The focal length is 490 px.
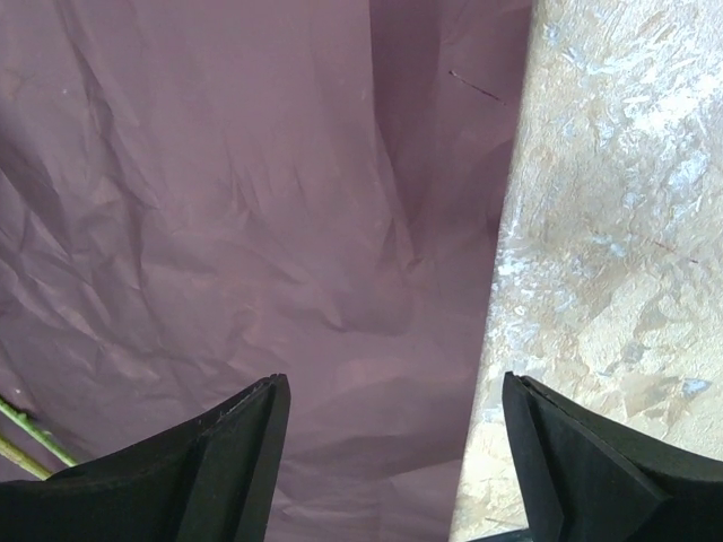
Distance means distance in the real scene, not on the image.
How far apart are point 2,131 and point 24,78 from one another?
0.096 ft

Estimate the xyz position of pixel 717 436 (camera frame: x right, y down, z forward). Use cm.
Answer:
(14.6, 6.8, 18.6)

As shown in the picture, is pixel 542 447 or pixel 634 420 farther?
pixel 634 420

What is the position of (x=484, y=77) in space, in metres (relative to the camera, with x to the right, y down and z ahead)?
(0.036, -0.056, 0.139)

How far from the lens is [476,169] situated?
6.11 inches

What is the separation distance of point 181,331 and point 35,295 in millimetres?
78

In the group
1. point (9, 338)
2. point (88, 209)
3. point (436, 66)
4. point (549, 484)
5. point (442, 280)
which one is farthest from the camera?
point (9, 338)

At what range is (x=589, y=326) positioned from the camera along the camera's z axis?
17.5 cm

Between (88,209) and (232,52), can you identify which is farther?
(88,209)

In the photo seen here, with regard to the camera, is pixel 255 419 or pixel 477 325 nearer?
pixel 255 419

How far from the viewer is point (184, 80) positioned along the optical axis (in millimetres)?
167

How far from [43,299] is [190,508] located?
0.719 feet

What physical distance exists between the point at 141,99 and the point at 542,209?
0.465ft

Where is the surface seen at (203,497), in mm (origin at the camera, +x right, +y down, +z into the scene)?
(-27, 39, 85)

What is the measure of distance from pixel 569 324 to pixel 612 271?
0.089 feet

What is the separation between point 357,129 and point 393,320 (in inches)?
3.09

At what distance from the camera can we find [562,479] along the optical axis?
3.45 inches

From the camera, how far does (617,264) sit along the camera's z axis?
0.521 feet

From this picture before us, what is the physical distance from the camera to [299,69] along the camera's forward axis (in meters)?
0.154

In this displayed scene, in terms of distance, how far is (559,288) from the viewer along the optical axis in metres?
0.170

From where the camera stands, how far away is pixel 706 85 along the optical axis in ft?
0.405

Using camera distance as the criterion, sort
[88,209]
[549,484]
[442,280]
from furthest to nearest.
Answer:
1. [88,209]
2. [442,280]
3. [549,484]

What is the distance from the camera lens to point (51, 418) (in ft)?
1.053
